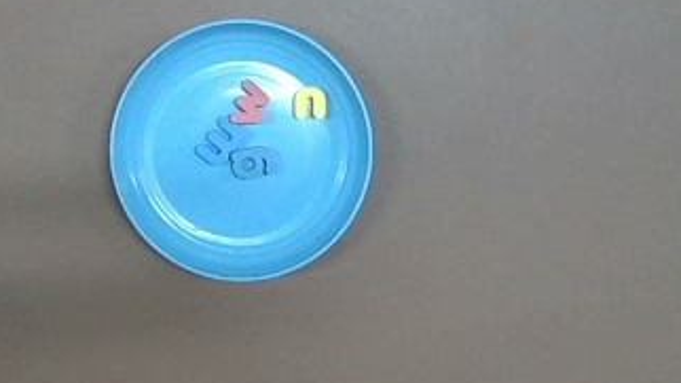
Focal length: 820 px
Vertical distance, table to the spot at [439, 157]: 0.000 meters
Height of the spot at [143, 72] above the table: 0.023 meters
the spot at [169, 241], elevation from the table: 0.016 meters
